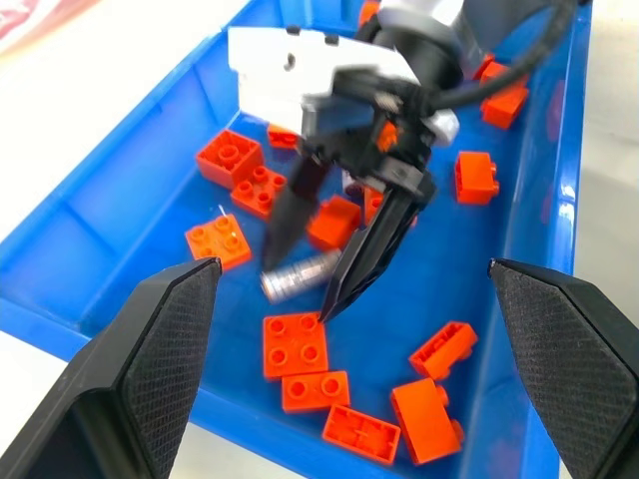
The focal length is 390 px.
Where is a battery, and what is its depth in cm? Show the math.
Position in the image: (299, 274)
Edges: (298, 263), (307, 289)
Apparent span = √((307 - 298)² + (289 - 263)²) = 28 px
Physical span ≈ 1.6 cm
Depth = focal length · physical span / apparent span = 390 · 1.6 / 28 = 22.3 cm
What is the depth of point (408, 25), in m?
0.17
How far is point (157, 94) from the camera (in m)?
0.23
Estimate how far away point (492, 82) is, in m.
0.14
